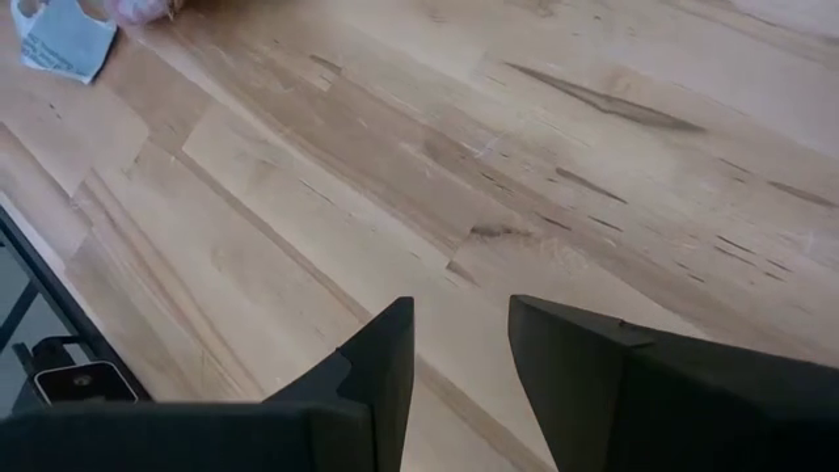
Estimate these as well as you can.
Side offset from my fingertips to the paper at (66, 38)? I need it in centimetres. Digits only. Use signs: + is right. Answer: -28.8
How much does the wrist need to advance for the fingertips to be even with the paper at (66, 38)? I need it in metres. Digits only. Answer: 0.265
